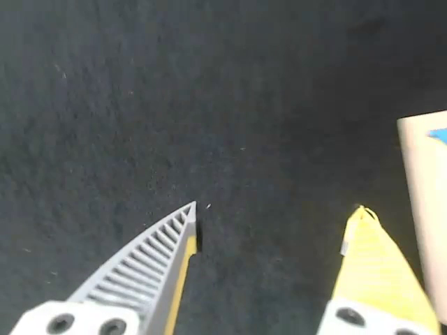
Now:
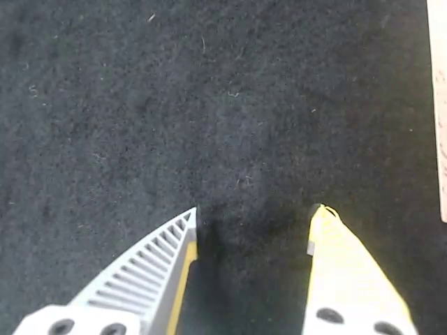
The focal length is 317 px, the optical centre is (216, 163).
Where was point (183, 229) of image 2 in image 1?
on the gripper
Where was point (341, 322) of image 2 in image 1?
on the gripper
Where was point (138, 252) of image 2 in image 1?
on the gripper
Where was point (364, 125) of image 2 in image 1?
hidden
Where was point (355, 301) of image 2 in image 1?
on the gripper
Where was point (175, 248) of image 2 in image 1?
on the gripper
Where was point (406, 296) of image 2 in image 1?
out of view
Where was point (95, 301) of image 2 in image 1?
on the gripper
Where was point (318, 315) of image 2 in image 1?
on the gripper
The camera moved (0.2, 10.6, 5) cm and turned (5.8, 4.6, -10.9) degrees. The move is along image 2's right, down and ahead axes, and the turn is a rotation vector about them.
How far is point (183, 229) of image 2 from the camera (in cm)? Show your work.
In image 1: it moves with the camera, so can't triangulate
Depth by eye ≈ 11.4 cm
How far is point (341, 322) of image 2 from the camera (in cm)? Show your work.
In image 1: it moves with the camera, so can't triangulate
Depth by eye ≈ 7.1 cm
